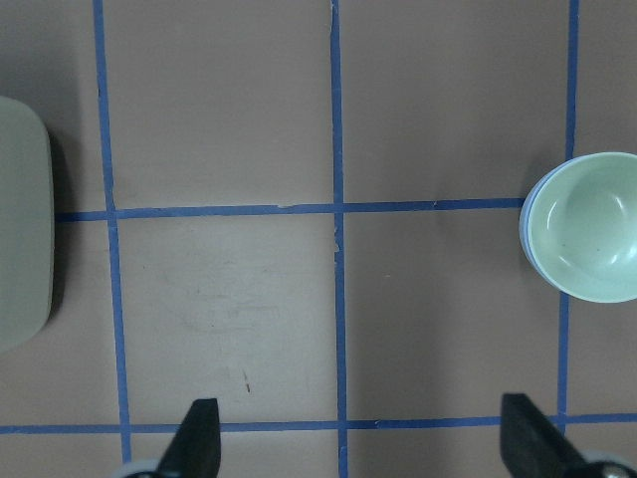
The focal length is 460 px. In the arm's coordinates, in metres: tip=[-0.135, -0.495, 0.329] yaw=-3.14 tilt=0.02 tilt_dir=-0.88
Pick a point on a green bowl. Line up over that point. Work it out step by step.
Green bowl: at (587, 226)
Going straight down, the gripper lands at: (337, 267)
Offset right in the image ~ 0.262 m
Offset up in the image ~ 0.043 m
Image right, in the arm's axes = (cos(yaw), sin(yaw)) = (cos(-3.14), sin(-3.14)) = (-1.000, -0.002)
Image up, in the arm's axes = (-sin(yaw), cos(yaw)) = (0.002, -1.000)
Move = offset right * image right + offset up * image up = 0.262 * (-1.000, -0.002) + 0.043 * (0.002, -1.000) = (-0.262, -0.044) m
Goal = tip + move = (-0.135, -0.495) + (-0.262, -0.044) = (-0.397, -0.539) m
Length of the move = sqrt((-0.262)**2 + (-0.044)**2) = 0.266 m
Lined up already (within 0.02 m)? 0.266 >= 0.02, so no
